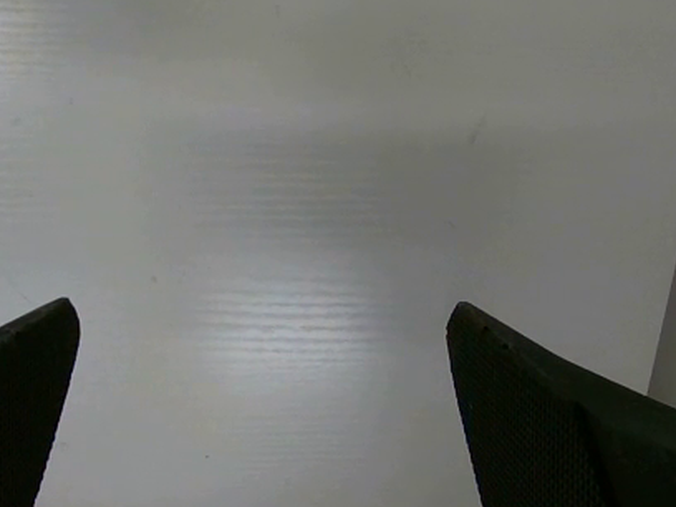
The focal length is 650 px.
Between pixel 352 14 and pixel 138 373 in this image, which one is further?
pixel 138 373

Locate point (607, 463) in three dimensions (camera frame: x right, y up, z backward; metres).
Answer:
(0.031, -0.024, -0.078)

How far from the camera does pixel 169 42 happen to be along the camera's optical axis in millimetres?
245

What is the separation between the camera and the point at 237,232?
27.6 centimetres

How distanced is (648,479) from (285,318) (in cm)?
23.1

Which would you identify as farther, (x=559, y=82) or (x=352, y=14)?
(x=559, y=82)

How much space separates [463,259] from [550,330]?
65mm

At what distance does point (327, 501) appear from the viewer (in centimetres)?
33.1

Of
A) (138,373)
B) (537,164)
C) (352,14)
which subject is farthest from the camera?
(537,164)

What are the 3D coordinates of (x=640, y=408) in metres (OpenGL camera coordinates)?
(0.040, -0.021, -0.090)

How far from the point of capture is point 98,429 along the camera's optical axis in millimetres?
286

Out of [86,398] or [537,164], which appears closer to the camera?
[86,398]

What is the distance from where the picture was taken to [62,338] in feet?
0.44

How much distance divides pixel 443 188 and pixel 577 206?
7.0cm

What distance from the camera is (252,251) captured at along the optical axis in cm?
28.0

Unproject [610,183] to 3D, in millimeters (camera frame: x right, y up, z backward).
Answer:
(129, 34, -317)

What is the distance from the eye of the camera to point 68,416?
280 mm

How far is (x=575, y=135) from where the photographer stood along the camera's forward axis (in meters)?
0.30

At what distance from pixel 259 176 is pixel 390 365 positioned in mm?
112

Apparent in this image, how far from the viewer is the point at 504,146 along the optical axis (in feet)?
0.97

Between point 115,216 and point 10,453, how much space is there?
16.1cm

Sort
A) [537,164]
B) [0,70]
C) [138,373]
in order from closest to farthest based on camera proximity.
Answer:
[0,70], [138,373], [537,164]

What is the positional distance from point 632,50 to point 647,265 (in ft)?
0.35
